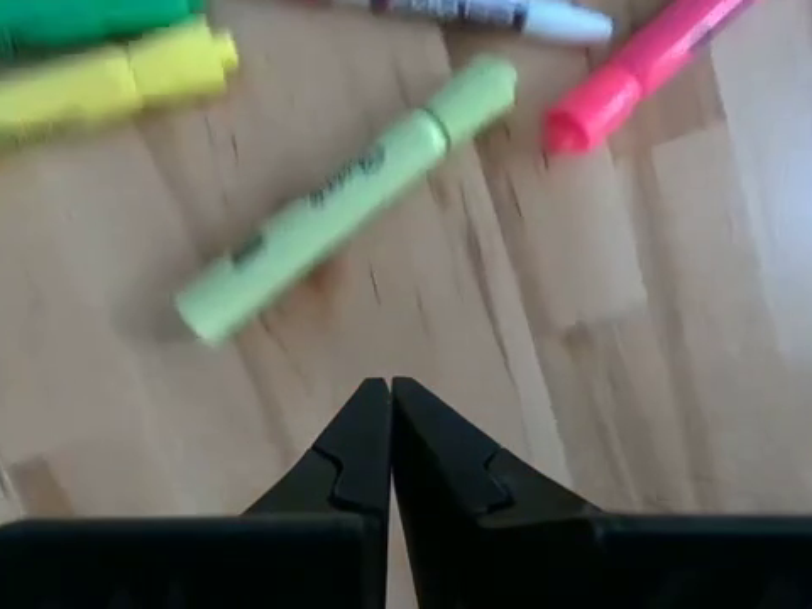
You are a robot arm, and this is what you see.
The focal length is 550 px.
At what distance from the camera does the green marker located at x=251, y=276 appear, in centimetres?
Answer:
approx. 16 centimetres
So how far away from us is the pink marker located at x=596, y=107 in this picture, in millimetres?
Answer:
approx. 170 millimetres
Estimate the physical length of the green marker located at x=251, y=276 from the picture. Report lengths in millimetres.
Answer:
approx. 127 millimetres
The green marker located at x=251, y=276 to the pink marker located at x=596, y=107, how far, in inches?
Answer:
approx. 5 inches
